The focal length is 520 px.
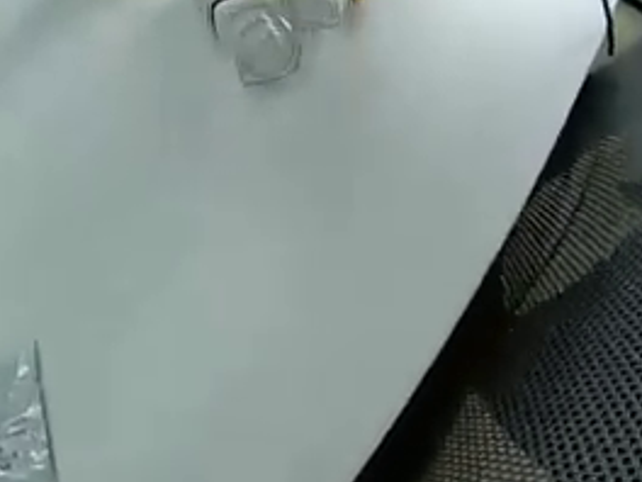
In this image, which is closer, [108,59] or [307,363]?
[307,363]

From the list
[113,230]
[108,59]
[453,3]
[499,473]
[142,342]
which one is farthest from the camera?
[453,3]

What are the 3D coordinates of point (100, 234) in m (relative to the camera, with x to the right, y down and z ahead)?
(-0.082, -0.004, 0.180)

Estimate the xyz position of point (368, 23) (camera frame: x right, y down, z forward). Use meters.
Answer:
(0.027, -0.118, 0.260)

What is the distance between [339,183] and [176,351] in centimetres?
8.7

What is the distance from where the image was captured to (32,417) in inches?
5.52

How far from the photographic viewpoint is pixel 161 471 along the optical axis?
0.134 meters

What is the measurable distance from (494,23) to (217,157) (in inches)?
7.25

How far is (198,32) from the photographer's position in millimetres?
253

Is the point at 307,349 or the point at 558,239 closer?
the point at 307,349

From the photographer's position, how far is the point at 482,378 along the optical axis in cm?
16.2

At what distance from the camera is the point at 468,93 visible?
22.9 cm

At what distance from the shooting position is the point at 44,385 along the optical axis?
0.482 feet

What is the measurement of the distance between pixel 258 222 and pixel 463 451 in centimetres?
10.4

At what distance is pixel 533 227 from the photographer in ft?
0.641

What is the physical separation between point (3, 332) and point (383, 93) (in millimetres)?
184

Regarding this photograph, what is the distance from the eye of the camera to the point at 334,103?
220mm

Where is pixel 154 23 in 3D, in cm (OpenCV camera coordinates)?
(-9.0, -12.6, 26.2)

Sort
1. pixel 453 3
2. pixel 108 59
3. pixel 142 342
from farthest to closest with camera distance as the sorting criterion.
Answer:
pixel 453 3 → pixel 108 59 → pixel 142 342

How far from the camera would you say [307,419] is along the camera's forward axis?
0.145 m

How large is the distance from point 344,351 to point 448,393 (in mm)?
37

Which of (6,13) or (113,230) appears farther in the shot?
(6,13)

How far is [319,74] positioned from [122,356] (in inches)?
6.02
